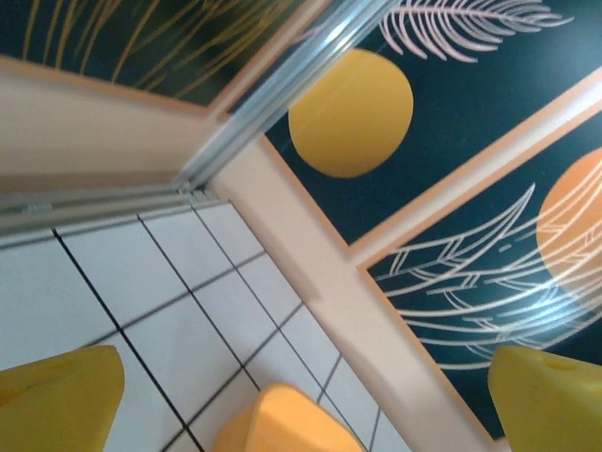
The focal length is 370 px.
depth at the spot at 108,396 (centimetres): 9
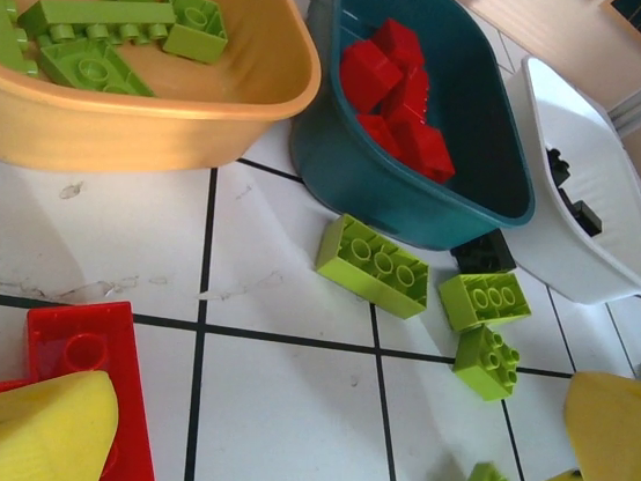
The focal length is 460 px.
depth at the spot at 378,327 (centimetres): 26
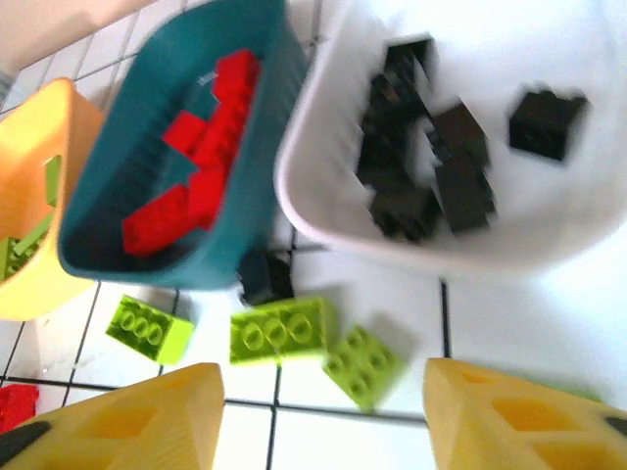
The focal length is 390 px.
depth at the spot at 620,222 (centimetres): 13
